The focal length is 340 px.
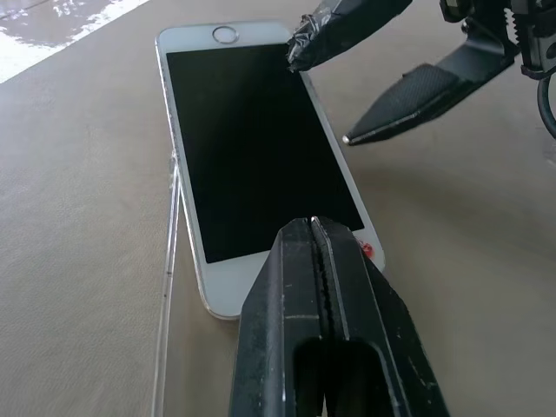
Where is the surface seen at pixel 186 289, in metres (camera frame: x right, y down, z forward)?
(-0.028, 0.025, 0.104)

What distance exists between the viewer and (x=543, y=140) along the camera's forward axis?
7.24 inches

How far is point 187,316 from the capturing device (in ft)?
0.33

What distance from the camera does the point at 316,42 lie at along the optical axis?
0.13 m

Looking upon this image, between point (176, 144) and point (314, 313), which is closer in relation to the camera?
point (314, 313)

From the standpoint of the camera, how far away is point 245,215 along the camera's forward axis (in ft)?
0.35

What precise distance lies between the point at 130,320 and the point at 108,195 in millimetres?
47

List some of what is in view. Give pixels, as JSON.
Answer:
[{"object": "clear plastic phone case", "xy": [169, 261]}]

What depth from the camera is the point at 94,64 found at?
0.530 ft

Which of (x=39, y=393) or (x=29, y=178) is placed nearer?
(x=39, y=393)

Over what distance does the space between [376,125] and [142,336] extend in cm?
11.7

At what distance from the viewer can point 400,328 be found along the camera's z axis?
57mm

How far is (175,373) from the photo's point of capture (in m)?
0.09

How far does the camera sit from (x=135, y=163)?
0.427 ft

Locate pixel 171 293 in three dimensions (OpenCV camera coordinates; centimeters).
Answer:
(-3.2, 2.5, 10.3)

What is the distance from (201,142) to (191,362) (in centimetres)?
7.0

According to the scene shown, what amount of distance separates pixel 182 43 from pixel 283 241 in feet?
0.35

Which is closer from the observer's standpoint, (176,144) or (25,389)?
(25,389)
